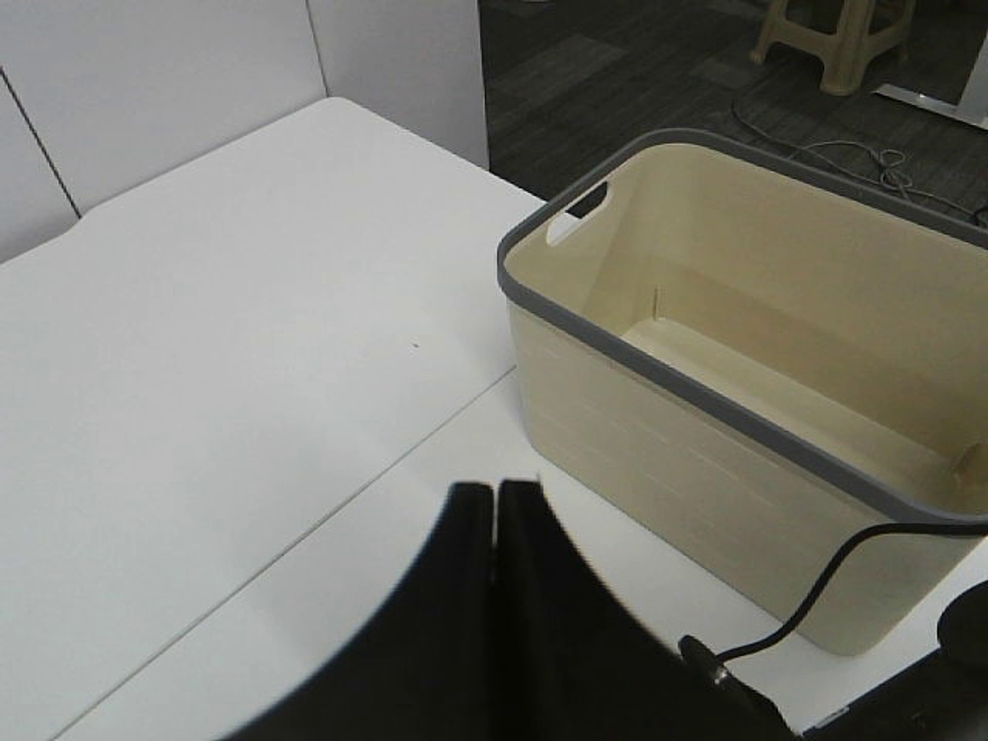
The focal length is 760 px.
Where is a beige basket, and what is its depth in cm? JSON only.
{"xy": [752, 351], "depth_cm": 72.1}
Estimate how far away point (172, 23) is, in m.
0.946
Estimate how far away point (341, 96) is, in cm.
119.6
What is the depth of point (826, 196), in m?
0.579
